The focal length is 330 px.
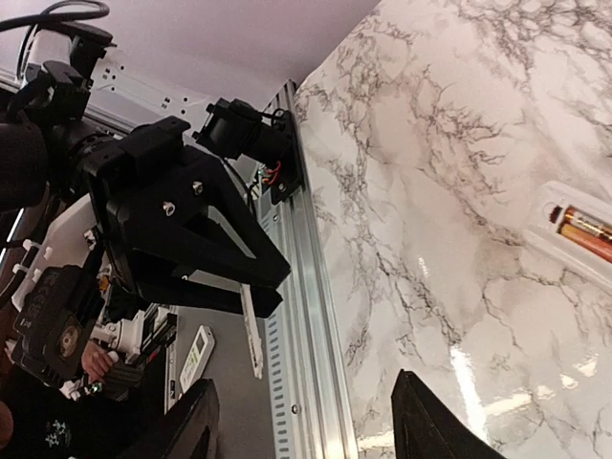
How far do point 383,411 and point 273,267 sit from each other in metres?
0.186

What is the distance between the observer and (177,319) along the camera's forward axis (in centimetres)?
73.0

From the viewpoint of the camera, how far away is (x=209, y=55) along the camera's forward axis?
598 millimetres

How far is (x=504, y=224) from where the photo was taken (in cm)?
21.8

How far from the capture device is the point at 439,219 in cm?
27.1

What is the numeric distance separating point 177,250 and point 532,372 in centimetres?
22.6

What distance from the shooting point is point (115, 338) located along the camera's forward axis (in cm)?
87.2

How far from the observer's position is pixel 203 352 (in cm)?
52.7

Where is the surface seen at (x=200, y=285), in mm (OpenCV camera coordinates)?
(-52, 31, 167)

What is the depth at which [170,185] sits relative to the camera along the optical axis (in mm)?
156

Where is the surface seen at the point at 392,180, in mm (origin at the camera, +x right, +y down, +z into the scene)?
(98, -49, 333)

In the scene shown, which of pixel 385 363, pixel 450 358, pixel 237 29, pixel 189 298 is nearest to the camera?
pixel 189 298

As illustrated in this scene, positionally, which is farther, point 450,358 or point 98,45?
point 98,45

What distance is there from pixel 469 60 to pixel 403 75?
9.8 centimetres

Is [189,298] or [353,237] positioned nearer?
[189,298]

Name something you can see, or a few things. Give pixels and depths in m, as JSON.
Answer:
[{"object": "remote control", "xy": [554, 247], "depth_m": 0.180}]

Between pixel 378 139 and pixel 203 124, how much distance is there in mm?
249

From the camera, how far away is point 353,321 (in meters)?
0.312
